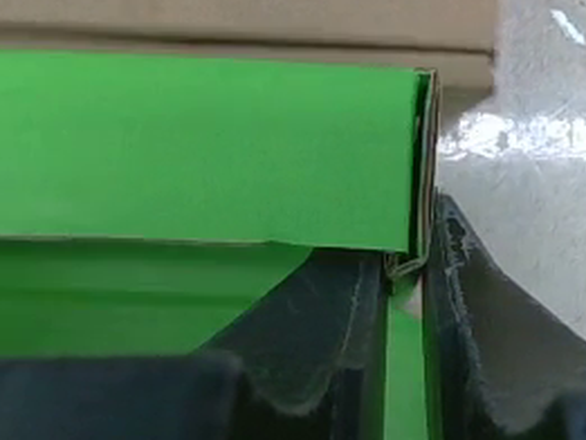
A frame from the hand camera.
<question>Which one is closer to the lens, the spot at (x=216, y=19) or the spot at (x=501, y=239), in this image?
A. the spot at (x=501, y=239)
B. the spot at (x=216, y=19)</question>
<answer>B</answer>
<question>Which one is closer to the lens, the spot at (x=450, y=248) or the spot at (x=200, y=310), in this image?
A. the spot at (x=450, y=248)
B. the spot at (x=200, y=310)</question>
<answer>A</answer>
<question>Which one is closer to the lens, the spot at (x=182, y=88) or the spot at (x=445, y=1), in this image?
A. the spot at (x=445, y=1)
B. the spot at (x=182, y=88)</question>
<answer>B</answer>
